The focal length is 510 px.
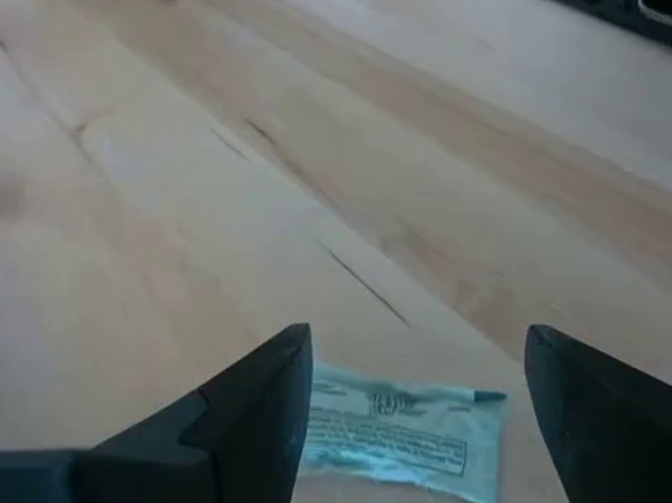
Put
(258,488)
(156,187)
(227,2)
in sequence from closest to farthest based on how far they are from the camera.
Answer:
(258,488) < (156,187) < (227,2)

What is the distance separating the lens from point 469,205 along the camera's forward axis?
0.532ft

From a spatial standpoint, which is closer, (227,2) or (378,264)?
(378,264)

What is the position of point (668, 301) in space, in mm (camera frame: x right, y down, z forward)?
(91, 14, 133)

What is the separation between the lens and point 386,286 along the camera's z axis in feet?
0.493

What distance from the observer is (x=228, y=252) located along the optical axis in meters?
0.167

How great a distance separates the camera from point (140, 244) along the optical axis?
175 millimetres

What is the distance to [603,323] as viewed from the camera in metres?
0.132

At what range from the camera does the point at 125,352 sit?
0.499 feet

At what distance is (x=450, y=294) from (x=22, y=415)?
0.124 metres

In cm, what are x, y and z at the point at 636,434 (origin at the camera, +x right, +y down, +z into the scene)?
(4.1, 2.5, 6.6)

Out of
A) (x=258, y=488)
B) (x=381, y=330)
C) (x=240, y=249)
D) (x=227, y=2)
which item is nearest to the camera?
(x=258, y=488)

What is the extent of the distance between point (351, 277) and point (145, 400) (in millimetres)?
67

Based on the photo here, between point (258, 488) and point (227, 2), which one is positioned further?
point (227, 2)

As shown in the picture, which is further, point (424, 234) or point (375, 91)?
point (375, 91)

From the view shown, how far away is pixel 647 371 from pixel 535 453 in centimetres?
3.7

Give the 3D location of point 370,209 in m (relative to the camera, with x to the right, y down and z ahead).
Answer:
(0.012, -0.014, 0.168)

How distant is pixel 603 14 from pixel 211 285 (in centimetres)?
18.8

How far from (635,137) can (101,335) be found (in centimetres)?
18.4

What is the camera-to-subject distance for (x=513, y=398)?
12.6 cm

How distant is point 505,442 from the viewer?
0.393 ft

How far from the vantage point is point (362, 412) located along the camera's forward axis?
0.403 feet

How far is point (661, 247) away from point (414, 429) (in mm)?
91
